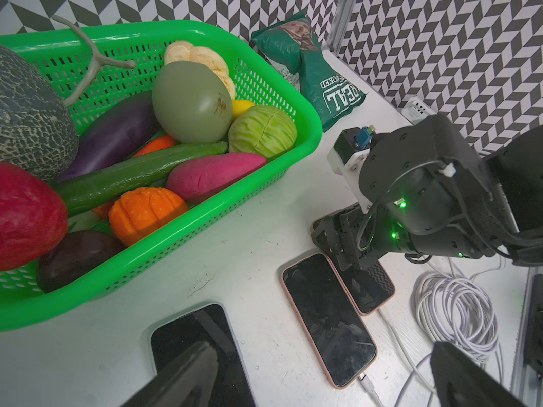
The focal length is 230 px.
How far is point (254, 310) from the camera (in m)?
0.275
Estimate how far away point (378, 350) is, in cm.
29.5
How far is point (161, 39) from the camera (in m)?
0.327
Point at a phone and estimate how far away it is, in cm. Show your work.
Pixel: (332, 324)
Edge pixels: (305, 332), (354, 308)
Span in pixels = √((354 - 305)² + (332 - 308)²) = 55 px
Physical span ≈ 7.2 cm
Depth = focal length · physical span / span in pixels = 230 · 7.2 / 55 = 30.1 cm
